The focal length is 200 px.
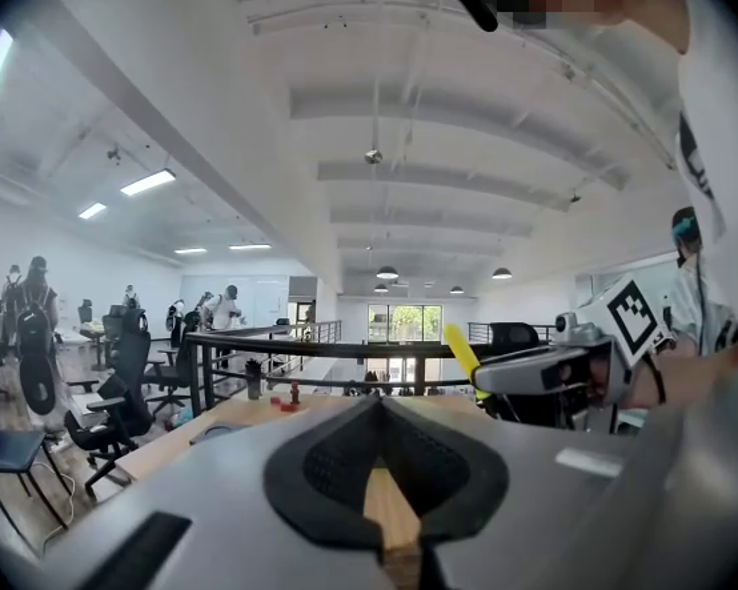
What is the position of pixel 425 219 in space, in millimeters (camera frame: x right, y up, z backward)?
(1398, 1890, -4709)

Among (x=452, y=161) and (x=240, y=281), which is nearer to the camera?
(x=452, y=161)

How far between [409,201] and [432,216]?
0.84m

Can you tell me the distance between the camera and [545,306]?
14.083 ft

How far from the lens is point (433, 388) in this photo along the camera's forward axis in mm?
1160

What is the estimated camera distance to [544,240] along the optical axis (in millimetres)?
4266

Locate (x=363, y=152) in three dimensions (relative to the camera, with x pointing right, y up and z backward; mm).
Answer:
(-103, 2332, -2889)

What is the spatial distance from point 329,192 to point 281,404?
162.21 inches

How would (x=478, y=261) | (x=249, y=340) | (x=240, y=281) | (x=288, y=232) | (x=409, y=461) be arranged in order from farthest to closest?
(x=478, y=261), (x=240, y=281), (x=288, y=232), (x=249, y=340), (x=409, y=461)

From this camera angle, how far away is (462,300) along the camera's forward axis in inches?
258.03

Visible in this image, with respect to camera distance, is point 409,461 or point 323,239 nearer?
point 409,461

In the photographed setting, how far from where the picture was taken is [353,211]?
4.70m

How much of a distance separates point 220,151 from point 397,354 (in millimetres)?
1908

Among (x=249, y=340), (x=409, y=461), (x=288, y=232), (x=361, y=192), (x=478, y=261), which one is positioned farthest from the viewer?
(x=478, y=261)

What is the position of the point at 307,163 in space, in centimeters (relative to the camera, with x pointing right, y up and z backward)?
(-101.1, 215.4, -287.2)

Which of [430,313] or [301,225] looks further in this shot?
[430,313]

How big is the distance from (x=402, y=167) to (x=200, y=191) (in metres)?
3.99

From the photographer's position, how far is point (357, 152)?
2892 mm

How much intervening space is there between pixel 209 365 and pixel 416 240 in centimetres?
542.9

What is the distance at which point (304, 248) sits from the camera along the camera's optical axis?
10.746ft

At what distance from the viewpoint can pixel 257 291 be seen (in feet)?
17.59

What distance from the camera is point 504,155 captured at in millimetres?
2514

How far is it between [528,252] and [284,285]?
7.02 m
